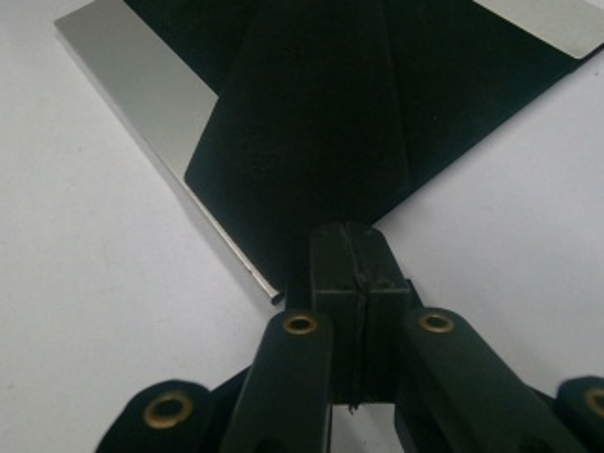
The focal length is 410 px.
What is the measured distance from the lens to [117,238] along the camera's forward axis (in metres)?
0.126

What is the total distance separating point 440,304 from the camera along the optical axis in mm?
109

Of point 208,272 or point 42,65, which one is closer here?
point 208,272

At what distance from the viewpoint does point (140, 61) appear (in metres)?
0.163

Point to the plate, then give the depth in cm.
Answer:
[144, 93], 15.4 cm

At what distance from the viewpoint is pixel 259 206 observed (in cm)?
10.9

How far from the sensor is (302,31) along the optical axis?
16.3 centimetres

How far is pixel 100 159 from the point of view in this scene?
14.2 cm

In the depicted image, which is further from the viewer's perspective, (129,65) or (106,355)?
(129,65)

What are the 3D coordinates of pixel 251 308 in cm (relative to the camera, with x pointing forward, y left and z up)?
(11.2, 1.4, -2.2)

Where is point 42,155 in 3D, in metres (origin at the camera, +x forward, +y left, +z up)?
(0.145, 0.091, 0.025)

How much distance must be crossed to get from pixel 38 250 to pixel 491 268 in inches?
5.29

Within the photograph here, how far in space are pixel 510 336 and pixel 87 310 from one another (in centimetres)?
11.4

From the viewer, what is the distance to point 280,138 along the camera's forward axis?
0.127m

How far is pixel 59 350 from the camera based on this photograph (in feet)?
0.363

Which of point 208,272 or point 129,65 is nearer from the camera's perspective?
point 208,272

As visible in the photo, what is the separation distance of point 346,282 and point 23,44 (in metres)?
0.183

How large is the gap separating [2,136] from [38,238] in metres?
0.051
